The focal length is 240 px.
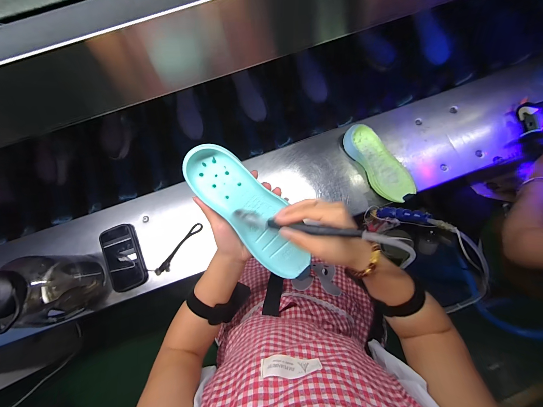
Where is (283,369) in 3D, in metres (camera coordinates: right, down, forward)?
(0.013, 0.175, 0.248)

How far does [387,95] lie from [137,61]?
66.5 centimetres

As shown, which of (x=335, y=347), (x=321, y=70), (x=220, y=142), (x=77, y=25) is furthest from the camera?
(x=220, y=142)

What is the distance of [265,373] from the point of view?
24.4 cm

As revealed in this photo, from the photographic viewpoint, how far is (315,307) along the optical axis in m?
0.430

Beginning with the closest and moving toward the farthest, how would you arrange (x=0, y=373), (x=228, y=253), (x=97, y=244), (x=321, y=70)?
(x=228, y=253) → (x=97, y=244) → (x=321, y=70) → (x=0, y=373)

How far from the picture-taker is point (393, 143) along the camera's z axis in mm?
643

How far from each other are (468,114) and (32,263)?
110.3 centimetres

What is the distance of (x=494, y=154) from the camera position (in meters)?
0.639

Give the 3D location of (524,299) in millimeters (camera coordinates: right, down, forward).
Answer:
(685, 262, 638)

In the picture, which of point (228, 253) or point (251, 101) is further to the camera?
point (251, 101)

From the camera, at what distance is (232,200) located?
1.110ft

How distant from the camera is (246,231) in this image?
34.4 centimetres

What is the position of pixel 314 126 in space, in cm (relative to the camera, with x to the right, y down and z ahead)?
(13.3, -23.6, 72.5)

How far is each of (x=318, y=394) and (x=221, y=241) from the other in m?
0.208

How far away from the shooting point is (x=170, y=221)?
2.049ft

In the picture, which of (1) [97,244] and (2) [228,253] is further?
(1) [97,244]

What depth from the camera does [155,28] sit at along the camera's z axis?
343 mm

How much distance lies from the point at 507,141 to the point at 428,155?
0.772 ft

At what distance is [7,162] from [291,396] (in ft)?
2.890

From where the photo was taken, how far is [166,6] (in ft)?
0.717

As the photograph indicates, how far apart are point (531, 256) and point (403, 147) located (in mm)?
365

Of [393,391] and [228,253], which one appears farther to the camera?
[228,253]
